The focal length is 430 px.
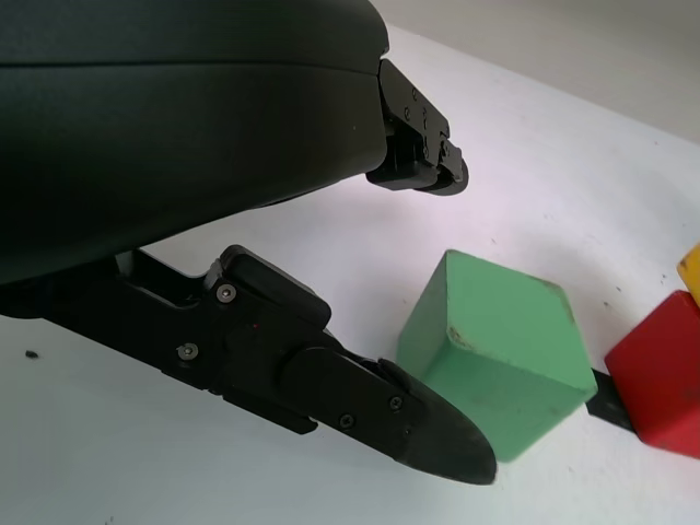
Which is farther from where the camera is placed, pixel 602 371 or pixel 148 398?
pixel 602 371

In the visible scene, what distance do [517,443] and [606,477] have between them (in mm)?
52

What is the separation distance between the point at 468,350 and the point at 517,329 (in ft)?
0.073

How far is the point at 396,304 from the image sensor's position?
0.646ft

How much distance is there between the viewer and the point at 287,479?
0.131 metres

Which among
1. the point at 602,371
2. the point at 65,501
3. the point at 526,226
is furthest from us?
the point at 526,226

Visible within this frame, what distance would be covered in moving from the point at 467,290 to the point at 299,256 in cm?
8.9

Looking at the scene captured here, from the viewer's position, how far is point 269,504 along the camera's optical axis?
12.5 cm

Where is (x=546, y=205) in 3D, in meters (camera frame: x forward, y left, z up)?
(0.299, -0.138, 0.037)

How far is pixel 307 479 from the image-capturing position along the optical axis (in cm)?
13.3

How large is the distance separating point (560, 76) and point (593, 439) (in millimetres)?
533

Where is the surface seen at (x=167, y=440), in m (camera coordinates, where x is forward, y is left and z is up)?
(0.128, 0.054, -0.054)

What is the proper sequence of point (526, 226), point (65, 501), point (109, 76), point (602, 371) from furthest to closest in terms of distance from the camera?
point (526, 226) > point (602, 371) > point (65, 501) > point (109, 76)

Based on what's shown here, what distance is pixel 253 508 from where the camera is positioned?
12.3 centimetres

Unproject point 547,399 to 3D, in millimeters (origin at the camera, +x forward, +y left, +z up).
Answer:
(126, -59, -42)

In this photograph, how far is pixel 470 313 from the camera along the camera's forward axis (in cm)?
13.2

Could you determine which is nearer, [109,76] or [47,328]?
[109,76]

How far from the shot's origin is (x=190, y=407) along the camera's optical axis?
0.446ft

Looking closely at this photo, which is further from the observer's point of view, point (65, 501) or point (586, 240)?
point (586, 240)

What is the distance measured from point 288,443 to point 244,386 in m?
0.066

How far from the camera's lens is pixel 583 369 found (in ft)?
0.415

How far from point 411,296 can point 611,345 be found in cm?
11.0

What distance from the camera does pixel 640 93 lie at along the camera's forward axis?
554 mm
